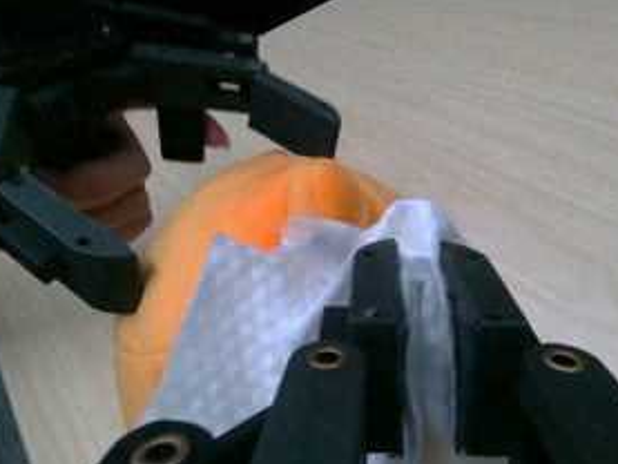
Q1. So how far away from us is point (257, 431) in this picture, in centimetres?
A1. It's roughly 7 centimetres from the lens.

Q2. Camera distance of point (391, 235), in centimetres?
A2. Around 12 centimetres.

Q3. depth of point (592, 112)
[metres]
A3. About 0.31 metres.

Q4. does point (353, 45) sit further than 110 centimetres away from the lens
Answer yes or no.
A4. no

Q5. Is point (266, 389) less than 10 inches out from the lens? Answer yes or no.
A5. yes

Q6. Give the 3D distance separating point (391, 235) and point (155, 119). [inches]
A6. ~16 inches

